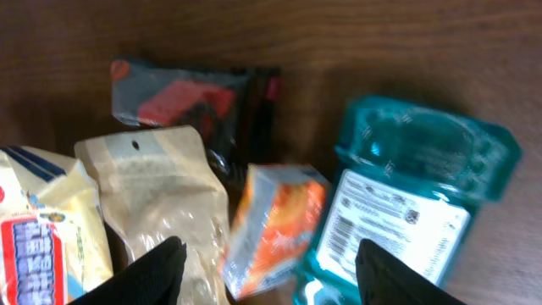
does the point at column 323, row 168 sit further than 10 inches away from the lens
Write 1 for yes and 0 for no.
Answer: 0
How much distance separates the camera from the point at column 203, row 211 (inches)?
Answer: The range from the camera to the point at column 203, row 211 is 7.1 inches.
I want the depth gap: how far behind the point at column 243, row 205 is the point at column 16, row 52 (inches)?
Answer: In this image, the point at column 16, row 52 is behind the point at column 243, row 205 by roughly 5.3 inches.
From where the camera sits, does the point at column 58, row 222 lie nearer than the point at column 384, row 289? Write 1 for yes and 0 for no.
Answer: 0
How far is the point at column 243, row 205 from the point at column 16, row 52 (inches)?
Answer: Taking depth into account, the point at column 243, row 205 and the point at column 16, row 52 are 12.4 inches apart.
